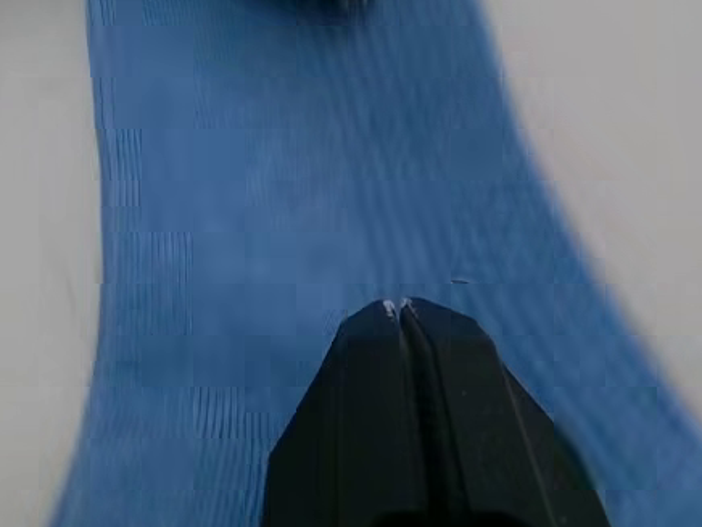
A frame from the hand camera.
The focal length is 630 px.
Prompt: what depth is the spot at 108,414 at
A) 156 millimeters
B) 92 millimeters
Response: B

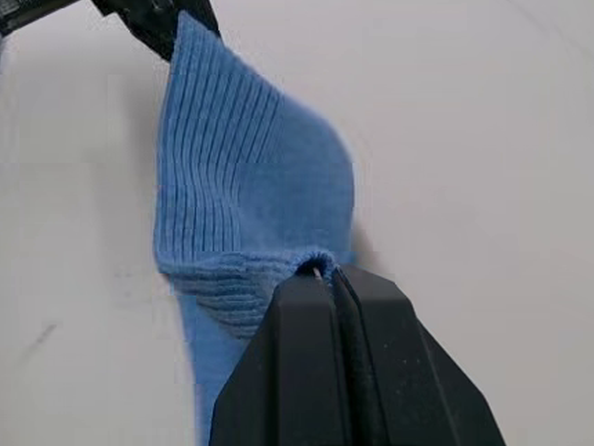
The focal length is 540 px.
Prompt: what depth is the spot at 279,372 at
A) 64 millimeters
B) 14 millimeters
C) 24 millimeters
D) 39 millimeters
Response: A

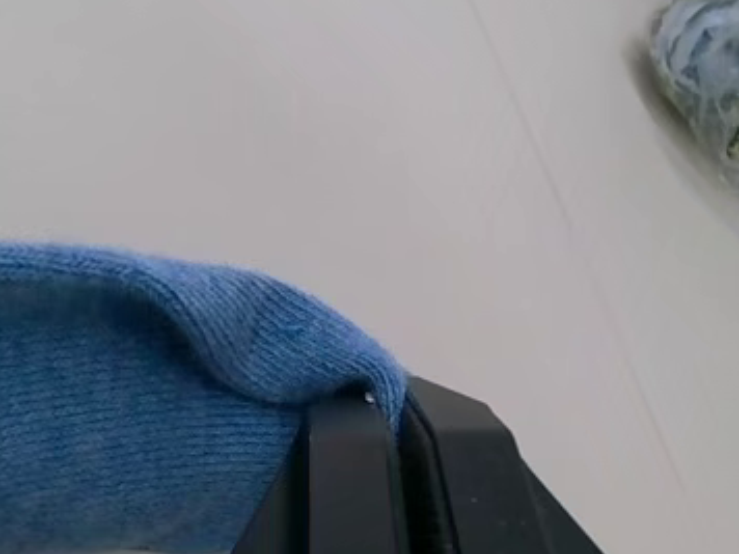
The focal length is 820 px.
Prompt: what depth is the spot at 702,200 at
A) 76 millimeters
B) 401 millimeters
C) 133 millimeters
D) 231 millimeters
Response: B

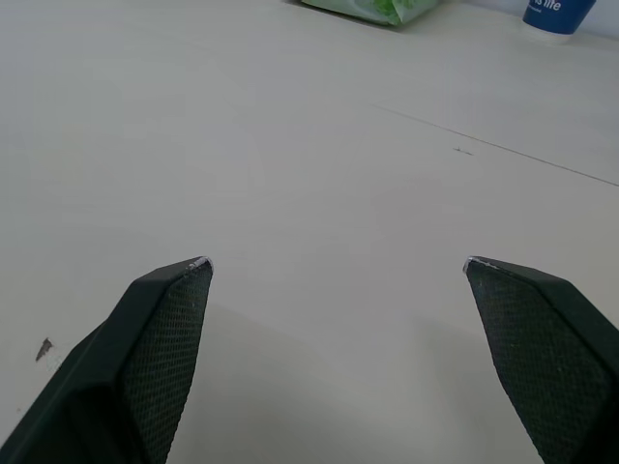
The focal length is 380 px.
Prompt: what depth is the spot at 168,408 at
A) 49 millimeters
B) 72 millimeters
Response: B

